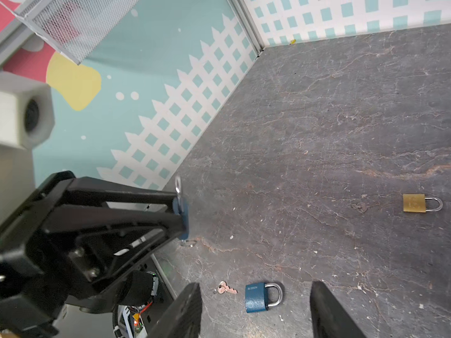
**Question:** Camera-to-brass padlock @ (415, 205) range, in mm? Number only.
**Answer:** 279

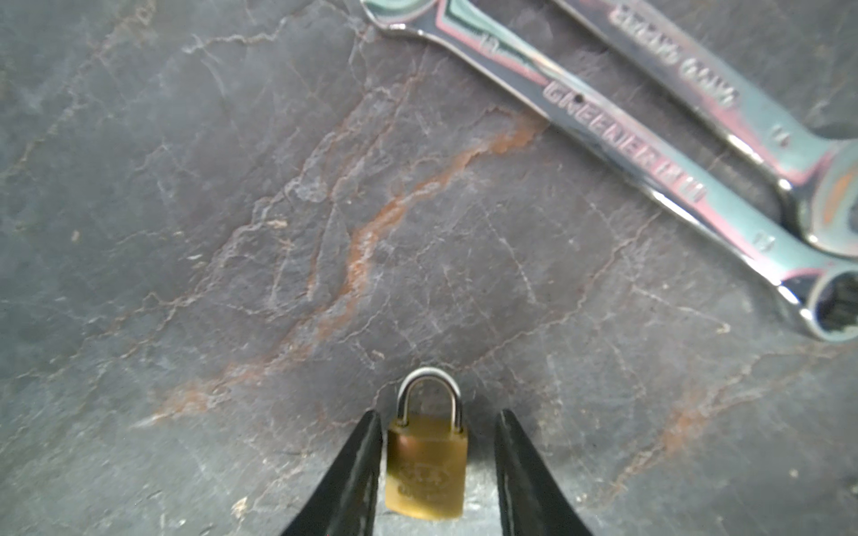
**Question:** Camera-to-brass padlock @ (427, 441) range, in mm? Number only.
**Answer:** 90

